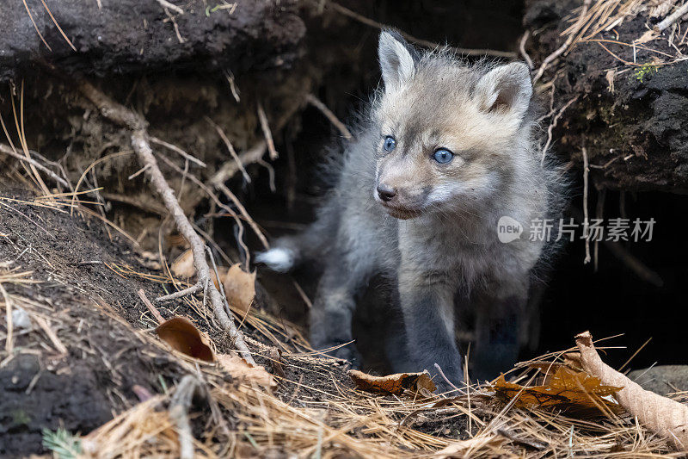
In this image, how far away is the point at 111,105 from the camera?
3.46m

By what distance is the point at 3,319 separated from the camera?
1728mm

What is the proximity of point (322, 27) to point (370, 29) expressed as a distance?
1.56 ft

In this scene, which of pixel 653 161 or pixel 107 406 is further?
pixel 653 161

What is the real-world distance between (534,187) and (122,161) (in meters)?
2.53

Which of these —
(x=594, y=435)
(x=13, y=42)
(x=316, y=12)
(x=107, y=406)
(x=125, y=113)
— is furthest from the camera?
(x=316, y=12)

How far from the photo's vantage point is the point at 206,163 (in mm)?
4086

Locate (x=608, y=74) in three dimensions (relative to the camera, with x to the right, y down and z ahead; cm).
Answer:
(143, -84, 305)

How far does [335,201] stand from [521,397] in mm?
2366

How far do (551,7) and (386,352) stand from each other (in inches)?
103

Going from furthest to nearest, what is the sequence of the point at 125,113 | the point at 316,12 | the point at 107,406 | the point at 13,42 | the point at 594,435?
1. the point at 316,12
2. the point at 125,113
3. the point at 13,42
4. the point at 594,435
5. the point at 107,406

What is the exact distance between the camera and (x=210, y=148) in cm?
408

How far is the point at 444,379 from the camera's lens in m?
2.89

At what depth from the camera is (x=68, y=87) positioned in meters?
3.29

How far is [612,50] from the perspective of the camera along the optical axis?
311cm

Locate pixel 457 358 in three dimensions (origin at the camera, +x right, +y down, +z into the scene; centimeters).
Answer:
(61, 70, 305)

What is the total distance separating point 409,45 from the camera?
10.5ft

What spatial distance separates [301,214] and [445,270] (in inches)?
101

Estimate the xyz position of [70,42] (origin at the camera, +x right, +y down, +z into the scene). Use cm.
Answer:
(-148, -101, 306)

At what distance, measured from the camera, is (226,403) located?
173 cm

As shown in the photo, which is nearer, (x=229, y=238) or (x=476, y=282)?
(x=476, y=282)

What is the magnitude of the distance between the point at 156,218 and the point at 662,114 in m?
3.09

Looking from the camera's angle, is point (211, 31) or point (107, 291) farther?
point (211, 31)
